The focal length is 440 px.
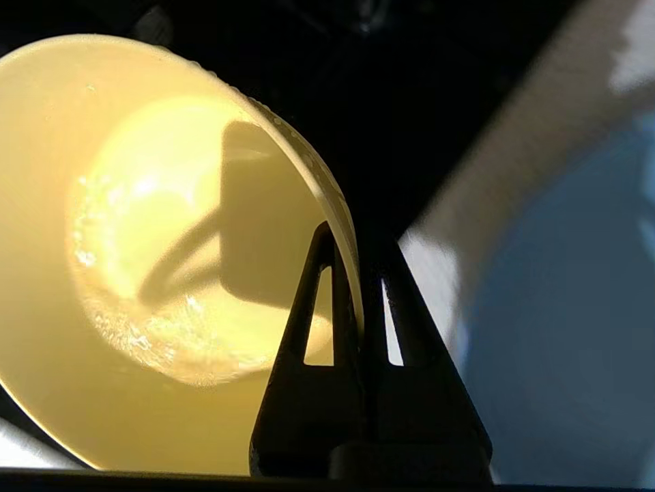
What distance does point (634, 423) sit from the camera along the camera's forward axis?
0.204m

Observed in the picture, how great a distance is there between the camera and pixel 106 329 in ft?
0.573

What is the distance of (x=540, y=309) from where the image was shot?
19.0cm

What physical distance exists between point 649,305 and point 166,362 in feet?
0.671

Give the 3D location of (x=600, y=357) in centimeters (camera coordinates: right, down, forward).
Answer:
(11.9, 4.9, 19.9)

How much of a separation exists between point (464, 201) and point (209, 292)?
0.111 metres

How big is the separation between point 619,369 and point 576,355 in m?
0.022

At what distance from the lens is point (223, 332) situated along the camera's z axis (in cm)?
17.6

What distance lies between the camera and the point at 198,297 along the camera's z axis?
175 millimetres

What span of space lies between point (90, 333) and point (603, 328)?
215mm

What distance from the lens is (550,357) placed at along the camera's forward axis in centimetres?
19.5

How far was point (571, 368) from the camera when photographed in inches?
7.80

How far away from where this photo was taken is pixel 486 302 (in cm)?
19.0

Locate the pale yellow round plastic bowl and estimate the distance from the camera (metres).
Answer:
(93,259), 0.171 metres

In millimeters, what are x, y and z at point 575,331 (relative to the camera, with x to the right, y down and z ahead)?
(106, 37, 195)
